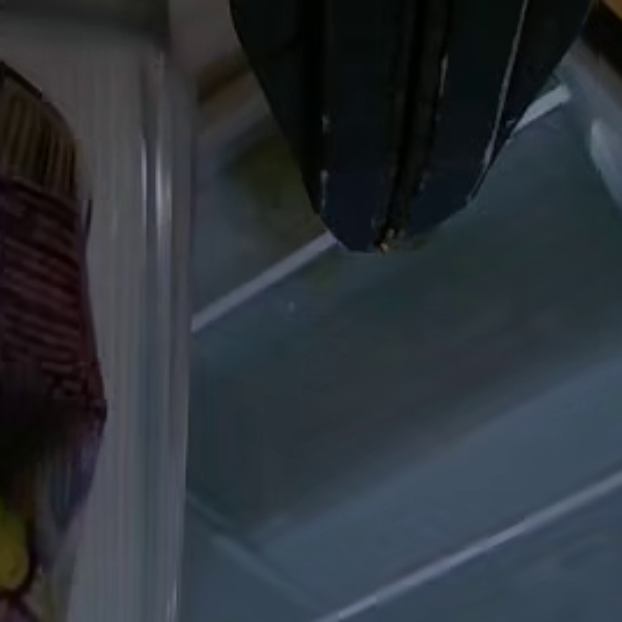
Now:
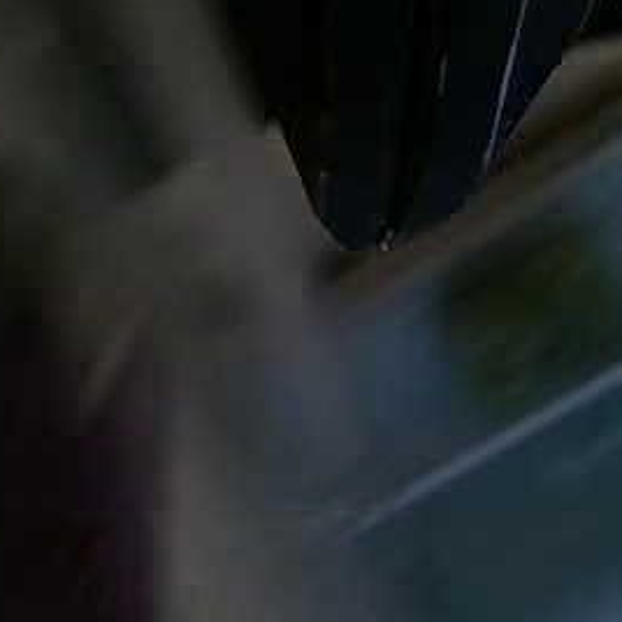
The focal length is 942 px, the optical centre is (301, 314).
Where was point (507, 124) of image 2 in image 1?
on the gripper
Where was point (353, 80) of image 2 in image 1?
on the gripper
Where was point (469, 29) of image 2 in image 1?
on the gripper
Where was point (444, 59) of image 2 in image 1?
on the gripper
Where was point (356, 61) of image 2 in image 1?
on the gripper
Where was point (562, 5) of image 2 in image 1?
on the gripper
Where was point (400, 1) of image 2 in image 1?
on the gripper
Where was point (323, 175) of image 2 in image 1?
on the gripper
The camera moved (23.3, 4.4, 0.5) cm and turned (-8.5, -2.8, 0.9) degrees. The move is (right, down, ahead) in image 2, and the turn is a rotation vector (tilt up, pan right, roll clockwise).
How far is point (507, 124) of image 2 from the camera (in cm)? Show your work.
Match in image 1: it moves with the camera, so can't triangulate
Estimated depth ≈ 8.6 cm
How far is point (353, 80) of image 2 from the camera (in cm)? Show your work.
Match in image 1: it moves with the camera, so can't triangulate
Estimated depth ≈ 7.7 cm
